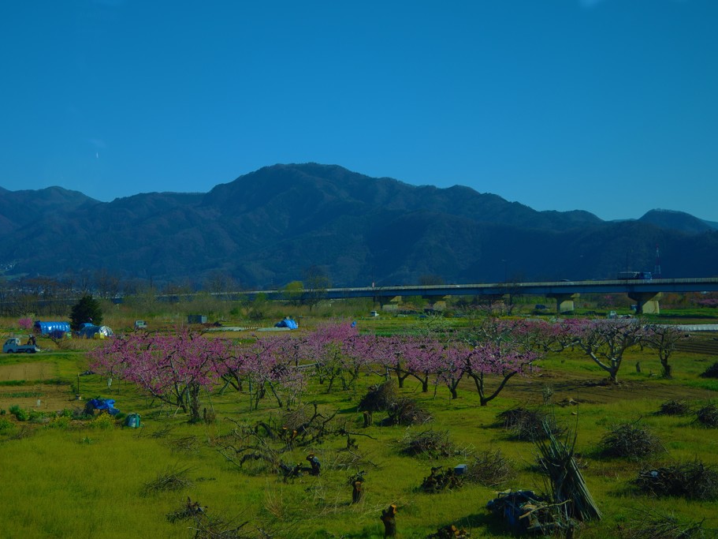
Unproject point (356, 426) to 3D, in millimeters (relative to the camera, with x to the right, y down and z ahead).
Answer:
(-83, 5455, 22061)

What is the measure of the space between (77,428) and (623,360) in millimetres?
35293

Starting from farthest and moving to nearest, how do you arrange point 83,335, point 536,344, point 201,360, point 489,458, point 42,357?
1. point 83,335
2. point 42,357
3. point 536,344
4. point 201,360
5. point 489,458

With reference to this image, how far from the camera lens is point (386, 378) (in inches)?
1265

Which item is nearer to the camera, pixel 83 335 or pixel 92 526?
pixel 92 526

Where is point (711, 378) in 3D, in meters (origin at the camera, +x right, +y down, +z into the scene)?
(17.86, 5.52, 32.35)

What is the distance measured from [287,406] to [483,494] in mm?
11680

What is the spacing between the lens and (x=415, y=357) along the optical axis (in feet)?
94.4

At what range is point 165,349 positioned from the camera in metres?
26.5

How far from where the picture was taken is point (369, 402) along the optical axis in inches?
999

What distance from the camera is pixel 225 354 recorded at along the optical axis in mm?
28600

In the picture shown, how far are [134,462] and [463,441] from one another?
9464mm

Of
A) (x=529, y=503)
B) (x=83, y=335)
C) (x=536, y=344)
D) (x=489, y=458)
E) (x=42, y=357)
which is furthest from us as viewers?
(x=83, y=335)

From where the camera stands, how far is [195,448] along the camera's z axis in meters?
18.8

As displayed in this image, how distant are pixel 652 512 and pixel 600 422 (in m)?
9.79

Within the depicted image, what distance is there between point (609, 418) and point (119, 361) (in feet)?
65.7

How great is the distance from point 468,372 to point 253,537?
57.7 ft

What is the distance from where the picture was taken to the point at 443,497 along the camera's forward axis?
13782mm

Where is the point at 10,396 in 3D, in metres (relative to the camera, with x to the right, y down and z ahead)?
(-17.02, 6.21, 30.86)

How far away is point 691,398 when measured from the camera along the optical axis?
86.7ft

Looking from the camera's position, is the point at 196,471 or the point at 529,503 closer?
the point at 529,503

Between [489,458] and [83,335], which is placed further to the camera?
[83,335]

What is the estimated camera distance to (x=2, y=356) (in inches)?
1926
